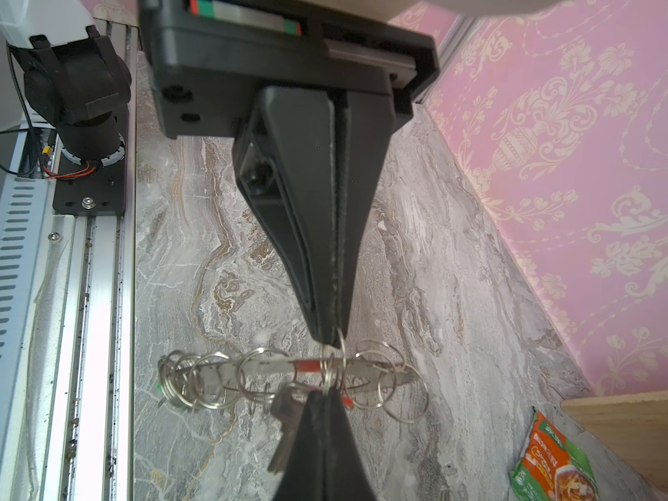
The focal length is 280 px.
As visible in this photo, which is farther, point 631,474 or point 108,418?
point 631,474

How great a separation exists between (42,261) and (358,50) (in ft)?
1.281

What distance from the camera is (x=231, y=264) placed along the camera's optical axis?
0.379 metres

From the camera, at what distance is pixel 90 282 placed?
1.002 feet

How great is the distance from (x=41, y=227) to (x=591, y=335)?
877mm

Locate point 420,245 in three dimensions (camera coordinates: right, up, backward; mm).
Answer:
(163, 10, -543)

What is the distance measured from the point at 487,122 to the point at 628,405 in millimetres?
576

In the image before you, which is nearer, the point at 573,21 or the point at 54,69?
the point at 54,69

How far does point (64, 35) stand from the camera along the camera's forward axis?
249 mm

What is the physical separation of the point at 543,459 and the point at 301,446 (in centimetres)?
50.4

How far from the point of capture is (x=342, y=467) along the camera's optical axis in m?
0.065

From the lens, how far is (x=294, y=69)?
0.079 metres

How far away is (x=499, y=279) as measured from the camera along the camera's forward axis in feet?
1.924

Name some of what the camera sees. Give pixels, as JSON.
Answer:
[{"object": "red-tagged key", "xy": [286, 409]}]

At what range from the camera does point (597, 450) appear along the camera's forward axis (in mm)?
480

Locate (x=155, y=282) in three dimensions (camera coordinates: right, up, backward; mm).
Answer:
(-215, -36, -331)

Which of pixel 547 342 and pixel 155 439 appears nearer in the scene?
pixel 155 439

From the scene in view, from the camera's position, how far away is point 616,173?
1.682 feet
